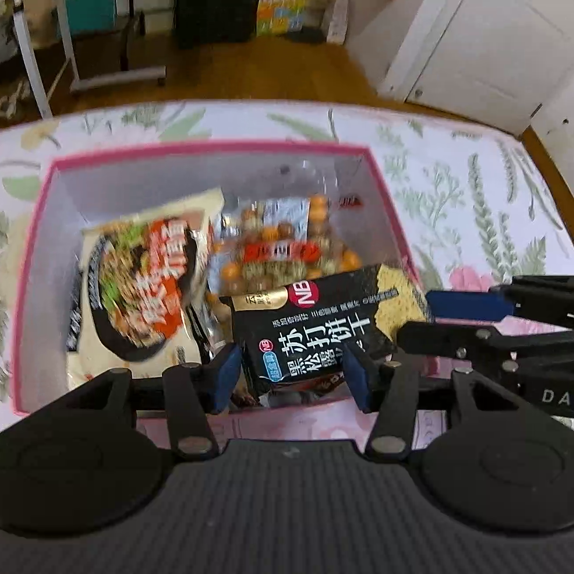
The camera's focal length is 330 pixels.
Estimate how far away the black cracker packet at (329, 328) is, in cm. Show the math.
Actual size: about 5.6 cm
Edge pixels: (317, 279), (340, 369)
Size in the image = sqrt((340 - 317)^2 + (369 - 279)^2) = 93 px
Distance = focal length * actual size / size in the image = 330 * 5.6 / 93 = 19.9 cm
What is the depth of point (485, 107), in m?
1.293
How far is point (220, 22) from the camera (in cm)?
110.3
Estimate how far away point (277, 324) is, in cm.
18.9
